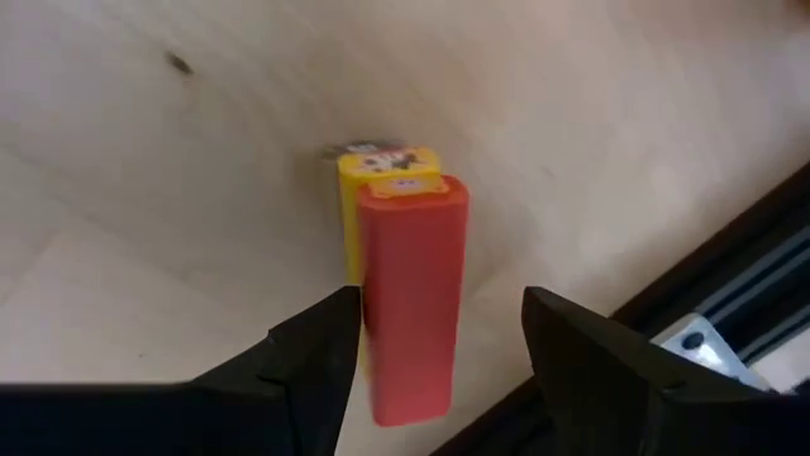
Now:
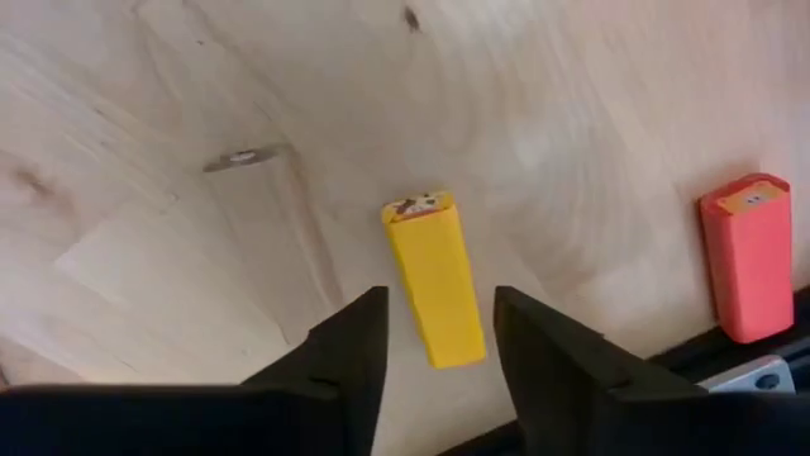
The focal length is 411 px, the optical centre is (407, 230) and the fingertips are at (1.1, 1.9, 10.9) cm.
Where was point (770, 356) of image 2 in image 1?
[691, 314]
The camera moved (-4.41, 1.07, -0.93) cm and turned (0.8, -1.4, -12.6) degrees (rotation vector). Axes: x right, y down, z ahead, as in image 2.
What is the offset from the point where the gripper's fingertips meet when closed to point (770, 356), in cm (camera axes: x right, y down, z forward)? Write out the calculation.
Same point in image 1: (691, 314)
Lens distortion: small
Corrected for the turn = (691, 314) rotated by (-0.8, 1.4, 12.6) degrees = (681, 384)
Shift in x = 681 - 770 = -89 px
Pixels from centre = 681 - 407 = 274 px
Depth = (focal length * move right - pixels from centre * move ahead) / shift = (411 * (-4.41) - 274 * (-0.93)) / (-89) = (-1812.51 - (-254.82)) / (-89) = -1557.69 / (-89) = 17.5 cm
Right of the camera ~ 15.7 cm
Down from the camera ~ 5.5 cm
From the fingertips = (right, down, depth) - fingertips = (15.7, 5.5, 17.5) - (1.1, 1.9, 10.9) = (14.6, 3.6, 6.6) cm
Would closing now pinch that exact spot? no
